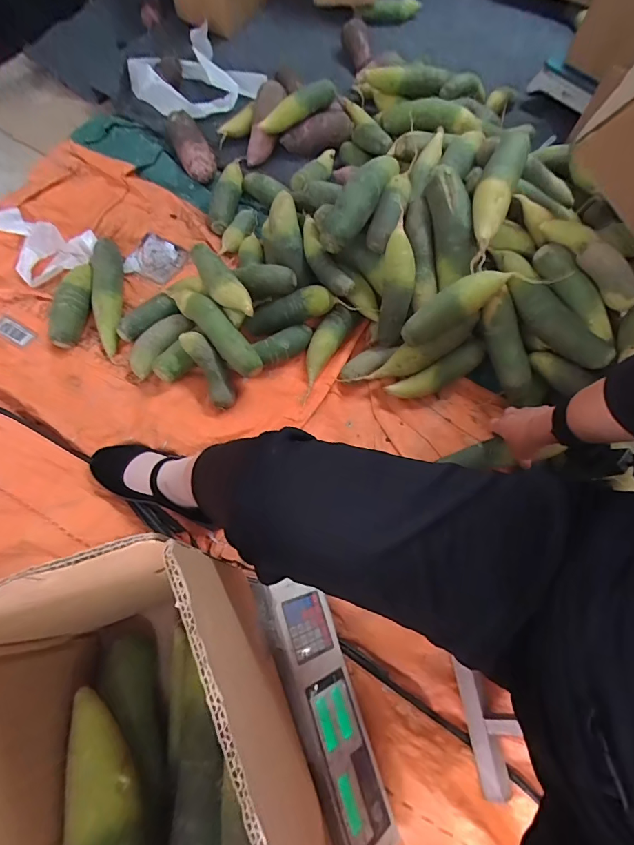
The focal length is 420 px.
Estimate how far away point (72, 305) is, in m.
0.788
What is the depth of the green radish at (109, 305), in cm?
84.0
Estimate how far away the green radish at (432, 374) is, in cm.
77.3
